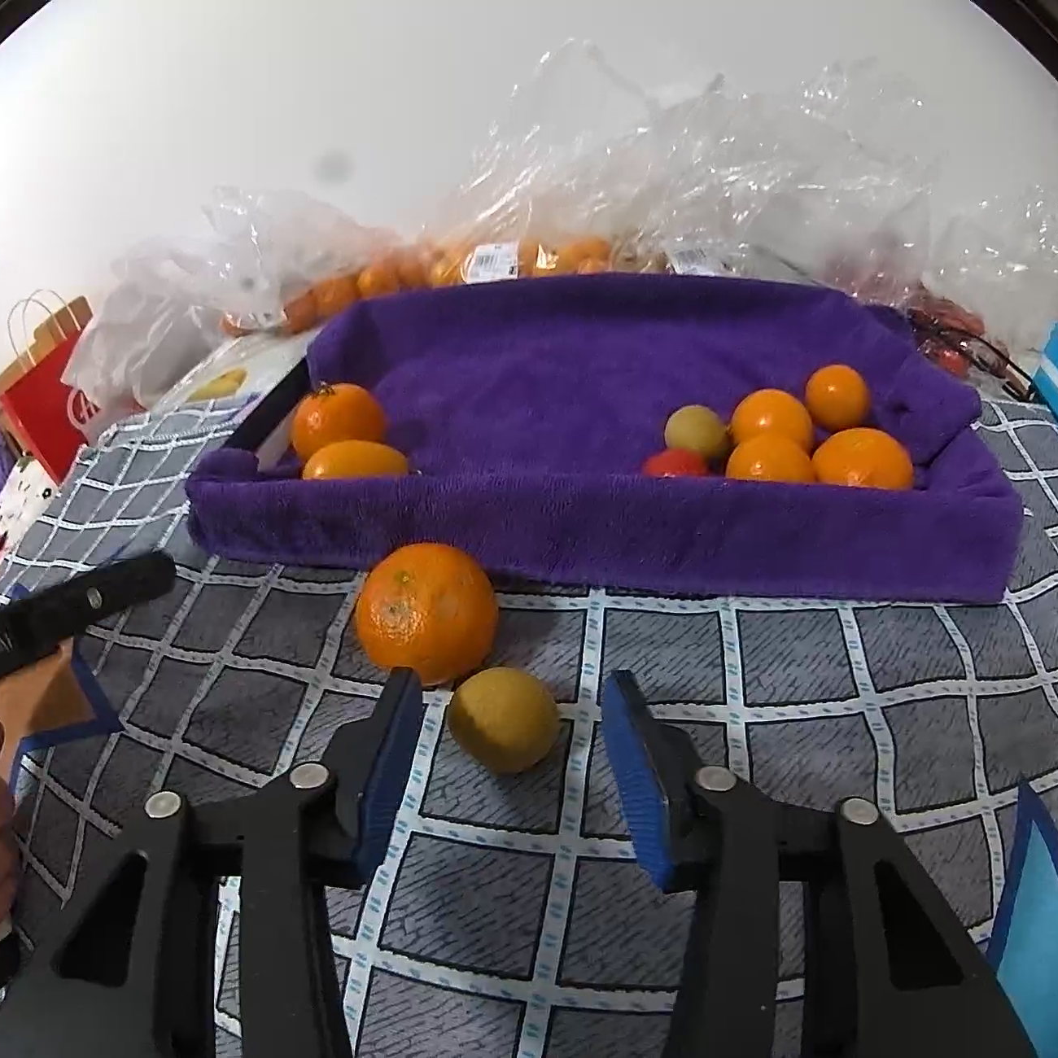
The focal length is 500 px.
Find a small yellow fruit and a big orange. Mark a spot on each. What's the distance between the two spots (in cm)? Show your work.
Small yellow fruit: pixel (505, 721), depth ≈ 11.4 cm
Big orange: pixel (428, 611), depth ≈ 13.0 cm
Difference across the image ≈ 3.2 cm
Depth difference = 13.0 - 11.4 = 1.6 cm
Straight-line distance = √(difference across the image² + depth difference²) = √(3.2² + 1.6²) = 3.6 cm
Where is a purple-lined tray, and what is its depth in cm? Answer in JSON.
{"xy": [583, 530], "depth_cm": 14.7}
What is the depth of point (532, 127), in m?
0.288
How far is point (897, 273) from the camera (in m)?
0.224
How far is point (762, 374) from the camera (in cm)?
22.4
